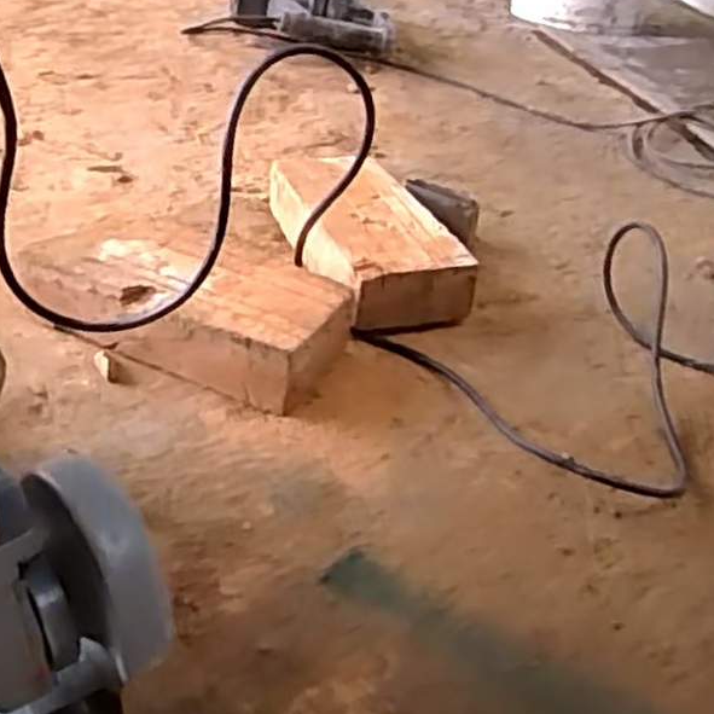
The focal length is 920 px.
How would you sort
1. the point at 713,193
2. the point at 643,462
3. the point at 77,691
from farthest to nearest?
the point at 713,193, the point at 643,462, the point at 77,691

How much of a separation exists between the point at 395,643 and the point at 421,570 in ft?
0.198

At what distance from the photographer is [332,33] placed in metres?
1.357

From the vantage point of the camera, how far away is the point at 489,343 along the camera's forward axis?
0.802m

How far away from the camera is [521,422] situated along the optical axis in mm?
712

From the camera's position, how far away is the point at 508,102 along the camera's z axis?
1.354 meters

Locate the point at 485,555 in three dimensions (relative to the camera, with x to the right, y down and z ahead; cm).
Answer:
(8.0, 12.1, 59.6)

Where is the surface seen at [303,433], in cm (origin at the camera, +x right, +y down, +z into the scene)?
(-3.7, 5.1, 65.9)

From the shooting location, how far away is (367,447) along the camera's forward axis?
0.662 meters

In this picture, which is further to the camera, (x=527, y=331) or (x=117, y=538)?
(x=527, y=331)

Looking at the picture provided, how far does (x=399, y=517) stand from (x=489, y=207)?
0.501 meters

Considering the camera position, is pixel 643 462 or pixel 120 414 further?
pixel 643 462

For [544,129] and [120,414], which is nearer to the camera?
[120,414]

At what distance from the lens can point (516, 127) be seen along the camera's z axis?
128.0 centimetres

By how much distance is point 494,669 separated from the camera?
0.536m

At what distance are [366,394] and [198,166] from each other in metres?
0.425

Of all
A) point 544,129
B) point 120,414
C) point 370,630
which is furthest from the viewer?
point 544,129

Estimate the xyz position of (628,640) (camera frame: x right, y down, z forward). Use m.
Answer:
(0.159, 0.163, 0.565)

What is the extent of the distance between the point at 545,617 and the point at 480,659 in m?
0.050

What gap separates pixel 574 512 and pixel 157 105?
77.3 cm

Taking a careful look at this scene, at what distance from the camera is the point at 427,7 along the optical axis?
2038mm

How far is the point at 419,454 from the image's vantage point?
2.177ft

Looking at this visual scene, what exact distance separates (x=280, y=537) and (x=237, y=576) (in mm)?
40
